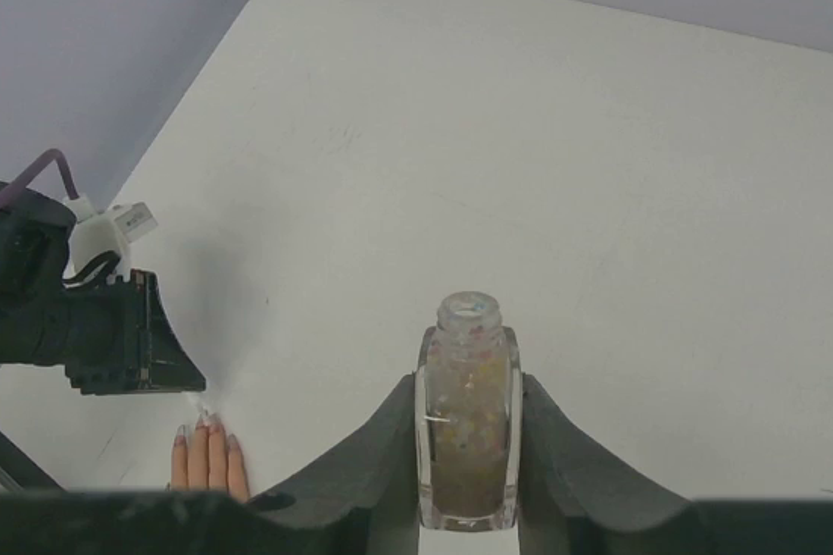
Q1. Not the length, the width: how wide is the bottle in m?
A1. 0.02 m

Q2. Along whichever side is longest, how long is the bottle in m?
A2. 0.05 m

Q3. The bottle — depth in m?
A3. 0.11 m

